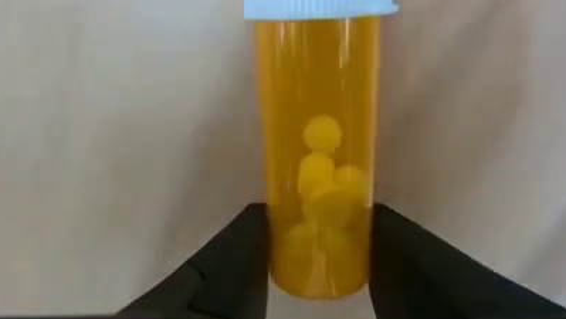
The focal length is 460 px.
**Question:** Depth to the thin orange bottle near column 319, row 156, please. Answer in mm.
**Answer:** ~84 millimetres

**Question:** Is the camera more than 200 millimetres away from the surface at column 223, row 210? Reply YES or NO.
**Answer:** NO

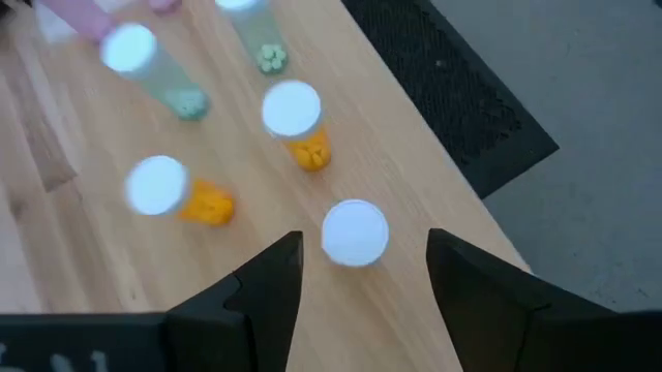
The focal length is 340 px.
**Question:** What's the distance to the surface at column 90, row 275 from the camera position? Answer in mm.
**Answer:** ~355 millimetres

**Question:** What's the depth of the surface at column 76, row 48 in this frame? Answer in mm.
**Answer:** ~243 millimetres

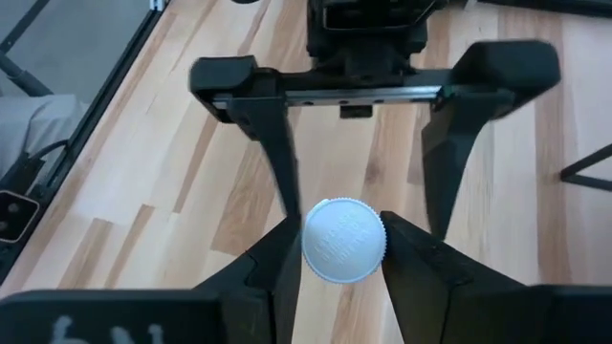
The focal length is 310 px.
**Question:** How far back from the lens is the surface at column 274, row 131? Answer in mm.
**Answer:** ~160 millimetres

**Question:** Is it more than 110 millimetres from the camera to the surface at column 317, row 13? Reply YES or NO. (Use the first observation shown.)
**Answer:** NO

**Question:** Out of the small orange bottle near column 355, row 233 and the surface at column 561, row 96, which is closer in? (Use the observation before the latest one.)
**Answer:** The small orange bottle near column 355, row 233

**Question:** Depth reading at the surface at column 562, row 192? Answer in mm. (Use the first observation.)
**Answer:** ~111 millimetres

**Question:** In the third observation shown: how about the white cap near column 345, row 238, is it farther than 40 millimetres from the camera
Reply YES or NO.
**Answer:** YES

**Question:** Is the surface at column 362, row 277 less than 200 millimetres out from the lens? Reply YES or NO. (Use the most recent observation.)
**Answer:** YES

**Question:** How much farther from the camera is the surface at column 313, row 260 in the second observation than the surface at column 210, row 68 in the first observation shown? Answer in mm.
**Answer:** 84 millimetres

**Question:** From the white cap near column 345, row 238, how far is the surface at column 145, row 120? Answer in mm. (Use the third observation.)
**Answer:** ~351 millimetres

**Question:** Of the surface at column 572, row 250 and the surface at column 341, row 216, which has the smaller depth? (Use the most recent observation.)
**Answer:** The surface at column 341, row 216

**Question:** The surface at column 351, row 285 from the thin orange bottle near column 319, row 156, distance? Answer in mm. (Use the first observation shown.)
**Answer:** ~30 millimetres

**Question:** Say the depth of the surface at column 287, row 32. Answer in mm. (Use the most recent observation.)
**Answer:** ~414 millimetres

